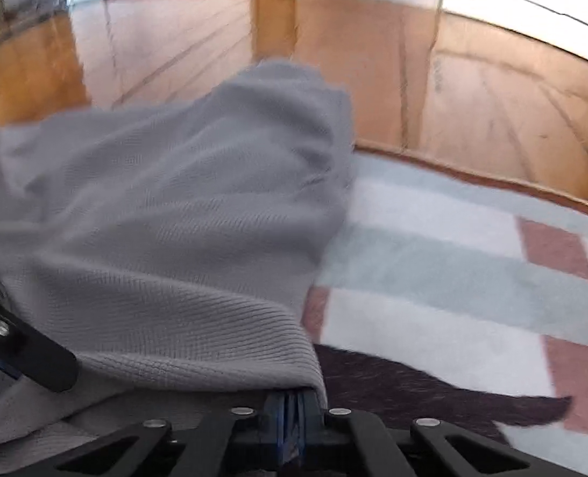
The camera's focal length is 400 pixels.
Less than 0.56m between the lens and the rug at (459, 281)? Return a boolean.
True
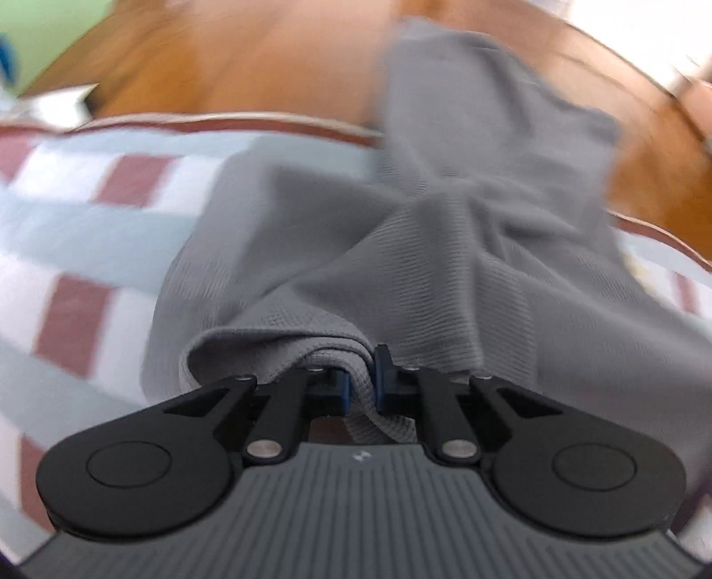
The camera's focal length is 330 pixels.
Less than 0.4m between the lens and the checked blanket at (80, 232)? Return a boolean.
True
